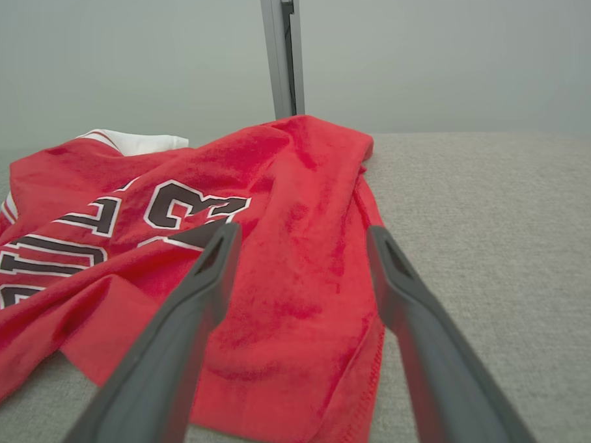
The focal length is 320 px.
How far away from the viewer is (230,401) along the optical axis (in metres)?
0.143

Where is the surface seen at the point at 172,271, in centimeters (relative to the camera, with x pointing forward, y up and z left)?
(19.6, -3.0, 7.4)

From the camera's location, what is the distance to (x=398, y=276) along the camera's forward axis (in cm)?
8.3

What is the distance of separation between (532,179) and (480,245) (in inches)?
4.60

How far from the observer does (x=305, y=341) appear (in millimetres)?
157

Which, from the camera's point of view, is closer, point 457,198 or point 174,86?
point 457,198

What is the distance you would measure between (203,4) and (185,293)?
2.165 feet

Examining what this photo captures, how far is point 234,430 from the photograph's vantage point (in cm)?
13.7

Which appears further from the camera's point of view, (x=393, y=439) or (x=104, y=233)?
(x=104, y=233)

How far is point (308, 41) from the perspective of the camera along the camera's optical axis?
1.924 ft

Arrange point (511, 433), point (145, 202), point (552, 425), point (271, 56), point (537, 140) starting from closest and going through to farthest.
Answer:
point (511, 433) → point (552, 425) → point (145, 202) → point (537, 140) → point (271, 56)

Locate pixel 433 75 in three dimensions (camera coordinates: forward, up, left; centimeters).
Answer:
(58.5, 27.6, -26.2)

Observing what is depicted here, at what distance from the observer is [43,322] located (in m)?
0.159

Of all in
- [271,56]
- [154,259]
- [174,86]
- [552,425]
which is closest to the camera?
[552,425]

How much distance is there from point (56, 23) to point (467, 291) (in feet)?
2.802

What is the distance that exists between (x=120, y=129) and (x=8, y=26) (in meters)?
0.286

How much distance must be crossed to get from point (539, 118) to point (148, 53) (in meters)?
0.790

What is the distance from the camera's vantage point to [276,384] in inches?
5.73

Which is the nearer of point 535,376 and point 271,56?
point 535,376

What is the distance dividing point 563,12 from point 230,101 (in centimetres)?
62.0

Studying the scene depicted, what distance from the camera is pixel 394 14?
0.537m

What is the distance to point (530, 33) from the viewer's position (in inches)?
20.35

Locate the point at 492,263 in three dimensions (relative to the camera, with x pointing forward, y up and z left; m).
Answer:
(0.194, -0.026, -0.124)
